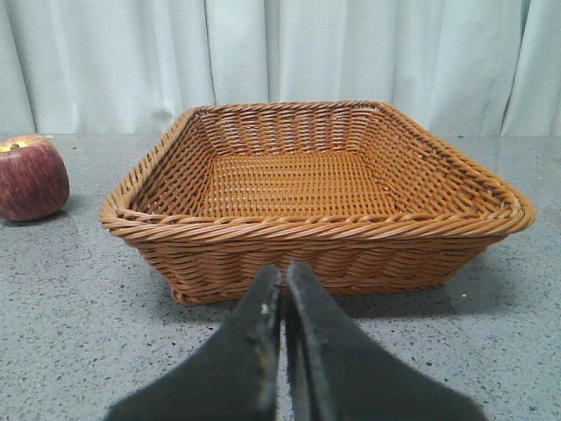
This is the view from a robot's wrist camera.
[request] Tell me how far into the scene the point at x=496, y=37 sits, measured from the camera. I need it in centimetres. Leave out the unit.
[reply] 58.3
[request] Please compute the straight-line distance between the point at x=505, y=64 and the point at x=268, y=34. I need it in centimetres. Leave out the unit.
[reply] 33.0
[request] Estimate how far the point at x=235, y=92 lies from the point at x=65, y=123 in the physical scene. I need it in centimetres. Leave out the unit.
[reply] 27.6
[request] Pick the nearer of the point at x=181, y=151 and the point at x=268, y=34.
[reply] point at x=181, y=151
